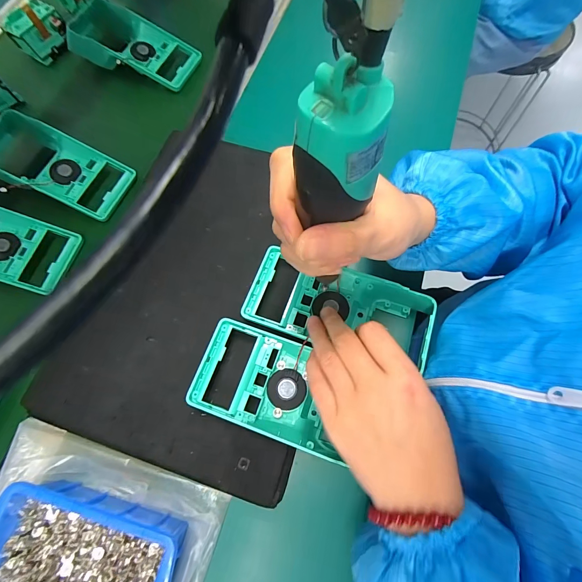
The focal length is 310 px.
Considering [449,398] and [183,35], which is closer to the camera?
[449,398]

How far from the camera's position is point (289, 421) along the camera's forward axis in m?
0.275

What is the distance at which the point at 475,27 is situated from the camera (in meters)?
0.744

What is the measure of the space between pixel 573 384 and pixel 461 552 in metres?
0.120

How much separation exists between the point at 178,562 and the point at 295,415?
148mm

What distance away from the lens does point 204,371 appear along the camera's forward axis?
280 millimetres

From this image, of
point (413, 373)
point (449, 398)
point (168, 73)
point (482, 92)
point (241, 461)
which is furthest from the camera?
point (482, 92)

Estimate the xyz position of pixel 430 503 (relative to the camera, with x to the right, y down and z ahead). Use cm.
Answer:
(8.7, 13.4, 19.7)

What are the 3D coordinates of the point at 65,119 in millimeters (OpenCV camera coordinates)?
(-332, -252, 463)

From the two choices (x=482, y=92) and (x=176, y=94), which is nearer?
(x=176, y=94)

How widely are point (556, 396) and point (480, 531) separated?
3.69 inches

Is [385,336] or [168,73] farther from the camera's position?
[168,73]

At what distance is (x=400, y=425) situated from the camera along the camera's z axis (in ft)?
0.678

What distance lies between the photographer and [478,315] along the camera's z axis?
261 mm

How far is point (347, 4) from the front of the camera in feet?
0.286

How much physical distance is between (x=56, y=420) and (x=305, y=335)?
0.242 metres

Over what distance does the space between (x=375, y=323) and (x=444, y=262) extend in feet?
0.262

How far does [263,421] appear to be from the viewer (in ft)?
0.896

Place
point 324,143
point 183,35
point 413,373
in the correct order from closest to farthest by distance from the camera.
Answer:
point 324,143
point 413,373
point 183,35

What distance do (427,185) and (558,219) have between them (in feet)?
0.447

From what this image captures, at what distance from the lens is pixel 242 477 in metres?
0.267

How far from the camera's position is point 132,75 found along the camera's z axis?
466 millimetres

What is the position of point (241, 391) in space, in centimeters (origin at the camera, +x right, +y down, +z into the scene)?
(-4.3, 8.7, 27.3)
